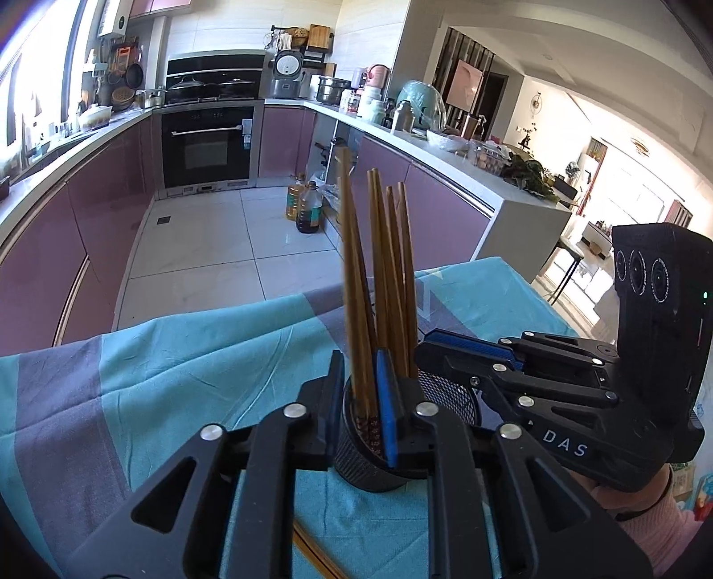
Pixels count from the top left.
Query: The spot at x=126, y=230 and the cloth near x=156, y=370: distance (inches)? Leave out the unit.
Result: 61.0
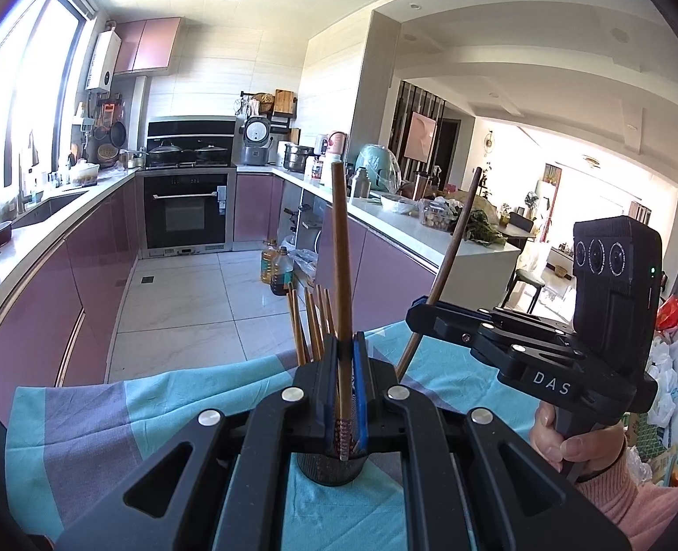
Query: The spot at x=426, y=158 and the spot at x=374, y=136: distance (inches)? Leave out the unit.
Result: 91.3
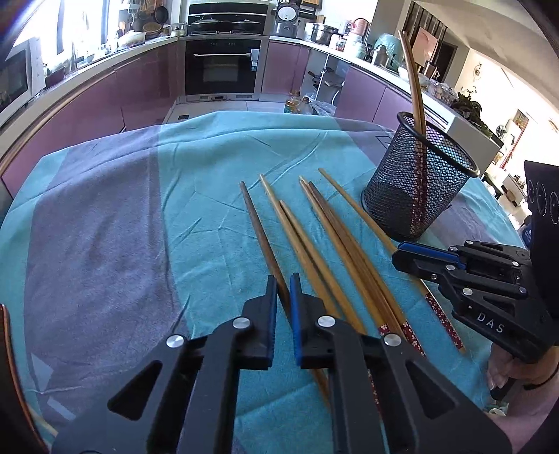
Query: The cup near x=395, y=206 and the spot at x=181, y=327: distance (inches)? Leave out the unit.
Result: 6.8
